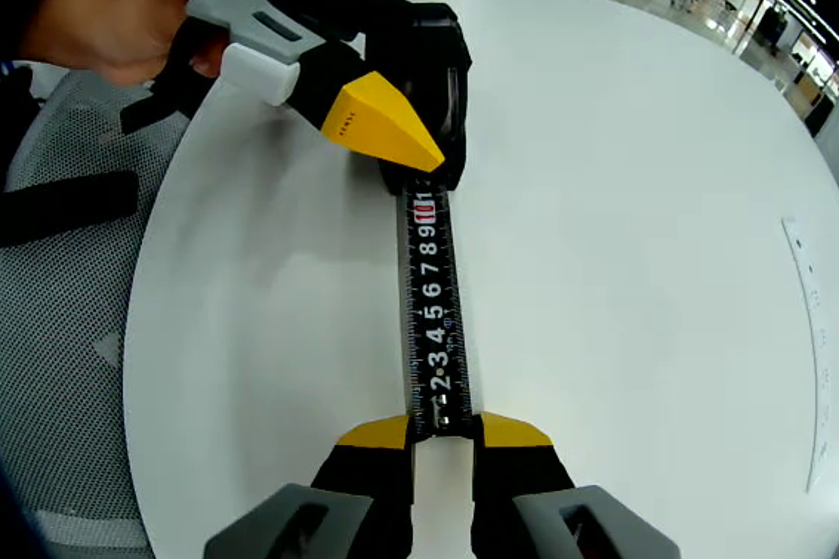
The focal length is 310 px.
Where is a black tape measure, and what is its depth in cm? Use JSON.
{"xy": [435, 355], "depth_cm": 11.6}
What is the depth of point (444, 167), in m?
0.150
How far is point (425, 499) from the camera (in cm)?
11.1
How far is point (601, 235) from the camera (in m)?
0.160
